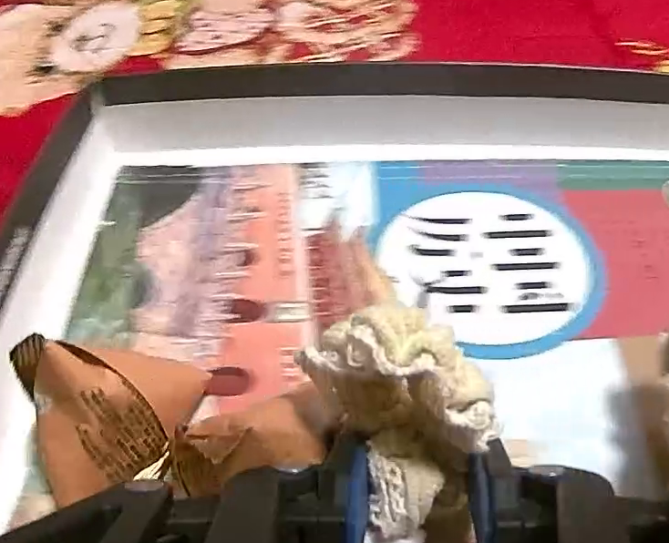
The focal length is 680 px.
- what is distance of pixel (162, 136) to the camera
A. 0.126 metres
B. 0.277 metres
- B
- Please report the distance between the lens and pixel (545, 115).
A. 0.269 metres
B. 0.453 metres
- A
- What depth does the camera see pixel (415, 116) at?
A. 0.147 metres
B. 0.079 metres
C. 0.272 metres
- C
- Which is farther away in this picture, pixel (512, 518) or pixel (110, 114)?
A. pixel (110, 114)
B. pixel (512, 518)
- A
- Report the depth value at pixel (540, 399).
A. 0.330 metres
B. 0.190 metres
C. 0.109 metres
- B
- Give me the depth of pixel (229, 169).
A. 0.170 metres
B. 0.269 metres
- B
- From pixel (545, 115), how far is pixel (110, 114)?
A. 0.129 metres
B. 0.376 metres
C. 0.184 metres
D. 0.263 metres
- C
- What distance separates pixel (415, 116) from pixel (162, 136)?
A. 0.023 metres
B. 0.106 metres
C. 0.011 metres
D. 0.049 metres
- B
